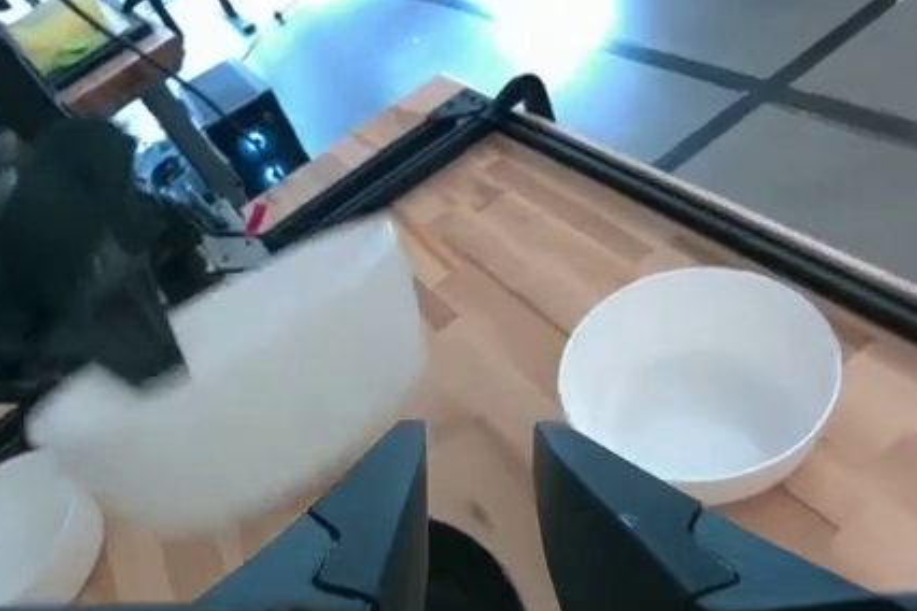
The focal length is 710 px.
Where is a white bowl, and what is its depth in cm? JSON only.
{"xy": [698, 375], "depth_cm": 47.9}
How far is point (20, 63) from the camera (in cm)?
54.1
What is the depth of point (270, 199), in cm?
85.5
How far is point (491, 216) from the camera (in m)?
0.687
